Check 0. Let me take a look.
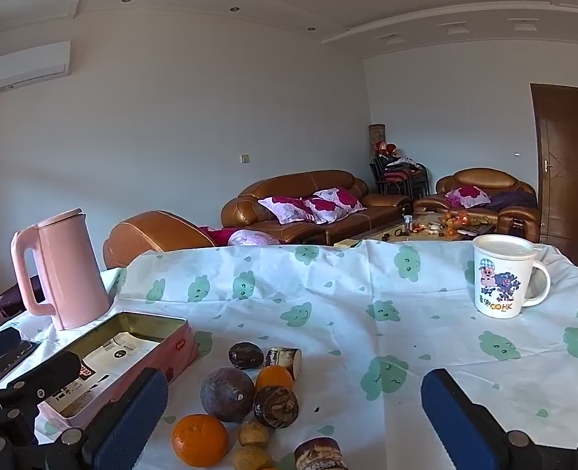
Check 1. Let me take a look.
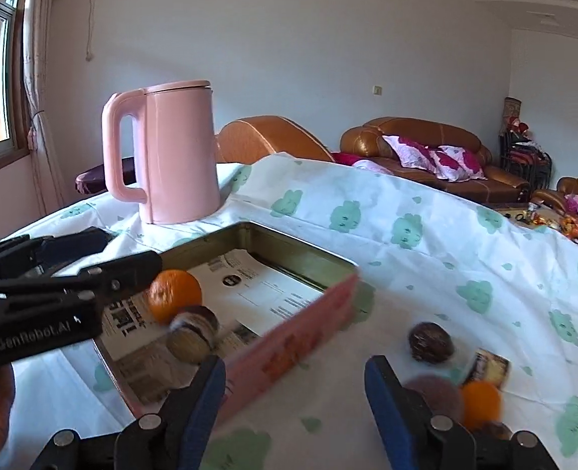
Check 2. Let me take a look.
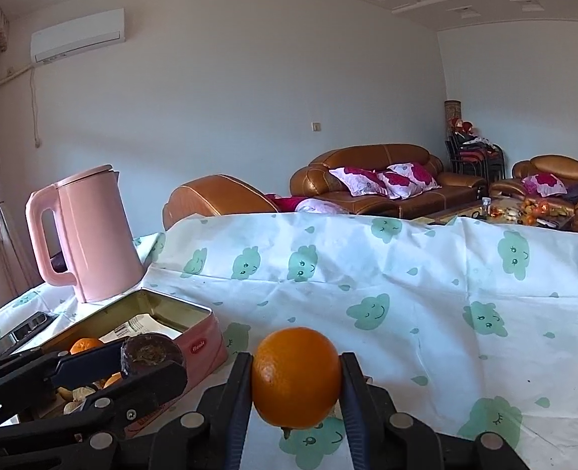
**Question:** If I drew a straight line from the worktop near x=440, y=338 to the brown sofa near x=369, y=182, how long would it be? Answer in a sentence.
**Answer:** The distance of the worktop near x=440, y=338 from the brown sofa near x=369, y=182 is about 240.3 cm.

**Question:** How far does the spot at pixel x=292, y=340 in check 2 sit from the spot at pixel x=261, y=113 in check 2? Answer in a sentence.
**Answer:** The distance of the spot at pixel x=261, y=113 in check 2 from the spot at pixel x=292, y=340 in check 2 is about 285.3 cm.

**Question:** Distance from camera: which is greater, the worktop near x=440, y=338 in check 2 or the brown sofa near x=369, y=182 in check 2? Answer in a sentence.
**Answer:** For the worktop near x=440, y=338 in check 2 versus the brown sofa near x=369, y=182 in check 2, the deeper object is the brown sofa.

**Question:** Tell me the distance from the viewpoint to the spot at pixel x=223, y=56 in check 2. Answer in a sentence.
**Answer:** As far as I can tell, the spot at pixel x=223, y=56 in check 2 is 241.3 cm from the camera.

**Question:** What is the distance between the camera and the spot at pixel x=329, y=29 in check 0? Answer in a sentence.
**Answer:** The distance from the camera to the spot at pixel x=329, y=29 in check 0 is 348.6 cm.

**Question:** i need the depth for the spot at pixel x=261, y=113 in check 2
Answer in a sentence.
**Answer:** The depth of the spot at pixel x=261, y=113 in check 2 is 269.6 cm.

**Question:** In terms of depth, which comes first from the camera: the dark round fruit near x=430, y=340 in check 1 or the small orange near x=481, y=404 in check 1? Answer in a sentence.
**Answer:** When the dark round fruit near x=430, y=340 in check 1 and the small orange near x=481, y=404 in check 1 are compared by distance to the camera, the closer is the small orange.

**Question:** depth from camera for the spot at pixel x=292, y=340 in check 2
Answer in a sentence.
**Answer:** The distance from the camera to the spot at pixel x=292, y=340 in check 2 is 10.5 cm.

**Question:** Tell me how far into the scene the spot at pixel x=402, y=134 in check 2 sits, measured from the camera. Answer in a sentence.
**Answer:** The z-distance from the camera to the spot at pixel x=402, y=134 in check 2 is 362.6 cm.

